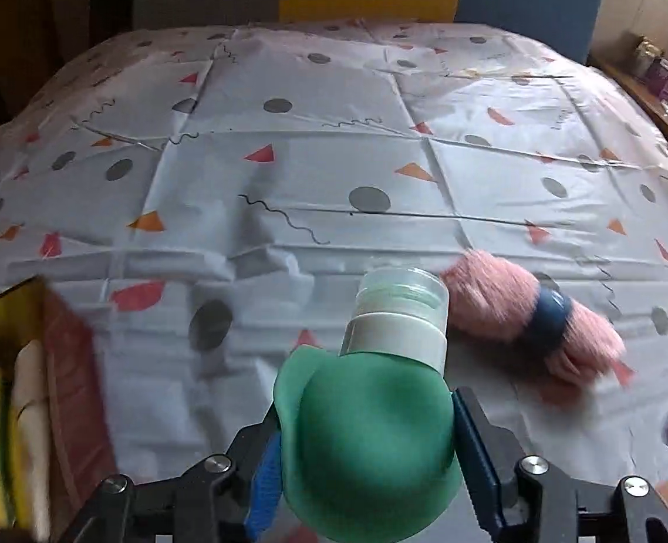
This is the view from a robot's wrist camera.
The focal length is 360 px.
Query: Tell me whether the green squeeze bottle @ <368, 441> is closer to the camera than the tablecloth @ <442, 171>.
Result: yep
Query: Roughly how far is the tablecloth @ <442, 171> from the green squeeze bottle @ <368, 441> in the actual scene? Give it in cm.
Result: 26.2 cm
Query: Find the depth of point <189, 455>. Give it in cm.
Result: 15.5 cm
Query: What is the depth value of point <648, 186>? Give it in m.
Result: 0.331 m
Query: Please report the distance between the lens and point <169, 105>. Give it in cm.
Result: 34.0 cm
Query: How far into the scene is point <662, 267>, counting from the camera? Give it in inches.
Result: 10.4 in
